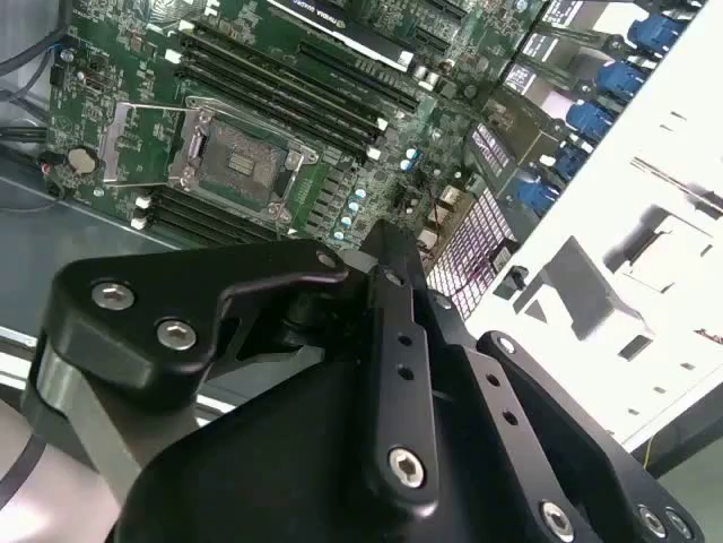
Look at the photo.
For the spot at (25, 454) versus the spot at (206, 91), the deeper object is the spot at (25, 454).
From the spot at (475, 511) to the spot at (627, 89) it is 0.196m.
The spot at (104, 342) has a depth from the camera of 0.065m.
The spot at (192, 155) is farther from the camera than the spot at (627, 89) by 0.145m.
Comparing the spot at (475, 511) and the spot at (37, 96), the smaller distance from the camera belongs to the spot at (475, 511).
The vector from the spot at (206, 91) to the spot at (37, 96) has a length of 0.138m.
